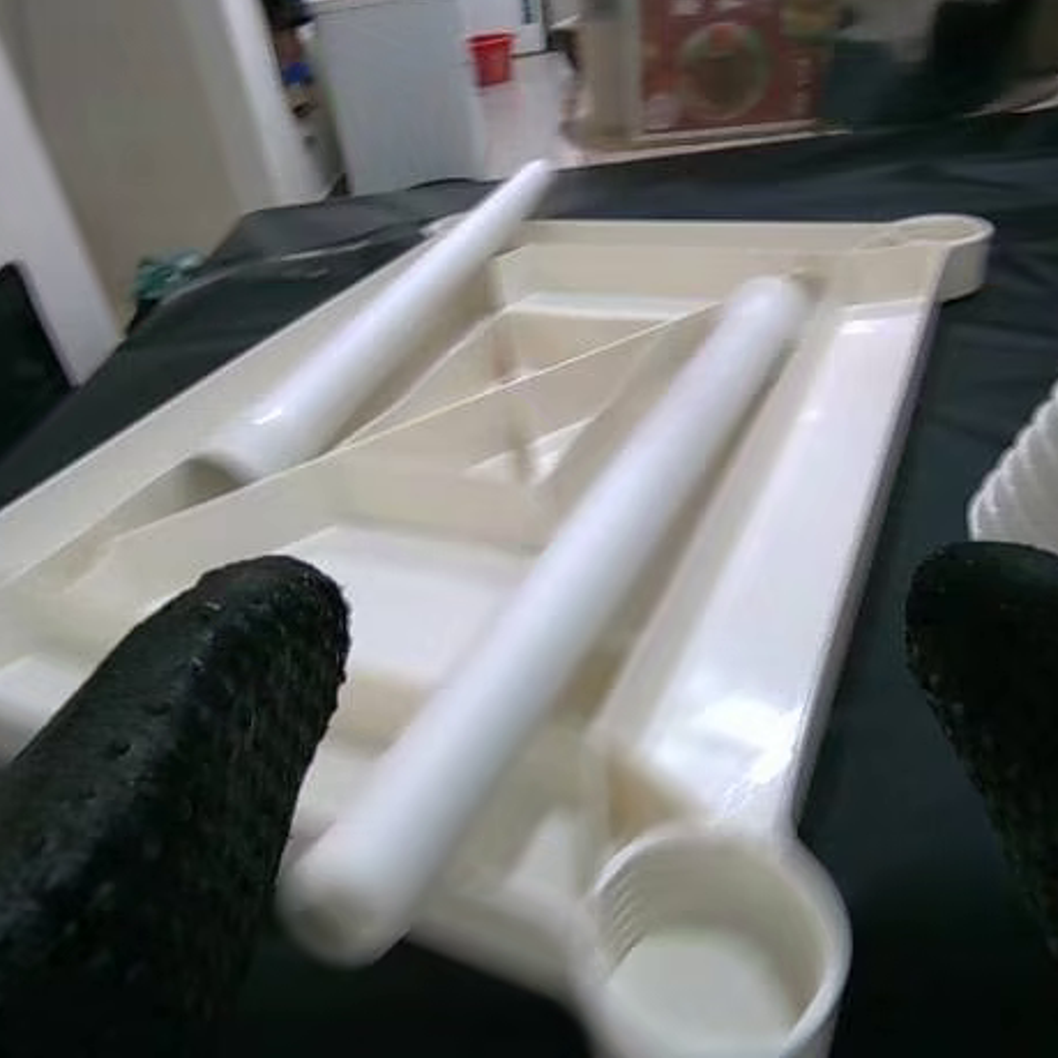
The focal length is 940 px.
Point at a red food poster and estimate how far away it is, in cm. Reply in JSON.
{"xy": [734, 21], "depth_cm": 92.3}
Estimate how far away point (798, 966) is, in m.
0.203
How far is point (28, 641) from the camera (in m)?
0.355
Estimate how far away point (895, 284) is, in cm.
52.1
